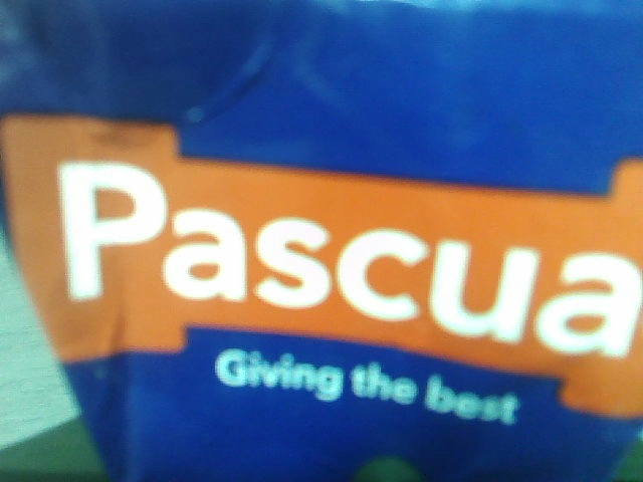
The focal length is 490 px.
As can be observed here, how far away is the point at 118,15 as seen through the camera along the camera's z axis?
0.051 m

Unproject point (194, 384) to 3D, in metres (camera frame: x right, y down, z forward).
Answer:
(-0.017, 0.022, 0.066)

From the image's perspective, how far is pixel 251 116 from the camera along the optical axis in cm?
7.0

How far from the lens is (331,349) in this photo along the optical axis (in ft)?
0.152

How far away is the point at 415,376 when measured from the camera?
6.7cm

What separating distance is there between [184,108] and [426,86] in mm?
32

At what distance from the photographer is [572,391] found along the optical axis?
6.1cm

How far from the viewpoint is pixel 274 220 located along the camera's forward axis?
2.85 inches

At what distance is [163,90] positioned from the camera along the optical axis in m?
0.065

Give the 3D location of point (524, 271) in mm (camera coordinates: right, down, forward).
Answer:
(24, 6, 60)

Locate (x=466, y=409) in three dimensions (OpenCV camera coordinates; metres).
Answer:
(0.018, 0.024, 0.063)

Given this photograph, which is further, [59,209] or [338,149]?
[338,149]

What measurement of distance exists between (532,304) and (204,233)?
41mm

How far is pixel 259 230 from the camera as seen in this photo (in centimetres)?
7.0

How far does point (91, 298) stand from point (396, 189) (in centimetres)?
4.2

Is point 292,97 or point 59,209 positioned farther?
point 292,97

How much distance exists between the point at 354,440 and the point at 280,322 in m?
0.019

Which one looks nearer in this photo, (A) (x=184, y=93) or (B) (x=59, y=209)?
(B) (x=59, y=209)

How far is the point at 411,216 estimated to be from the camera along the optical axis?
69mm

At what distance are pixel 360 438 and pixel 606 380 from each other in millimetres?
31
